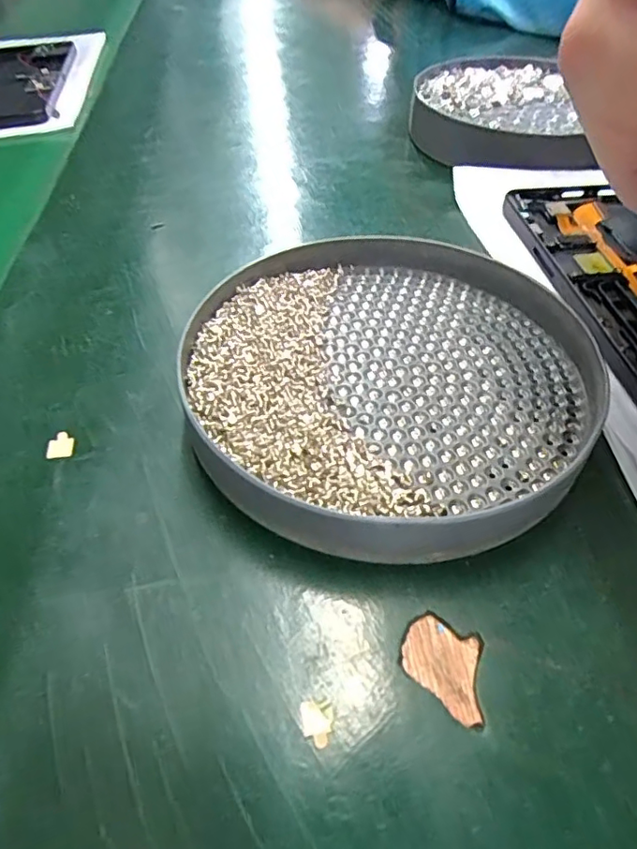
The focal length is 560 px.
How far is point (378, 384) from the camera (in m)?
0.153
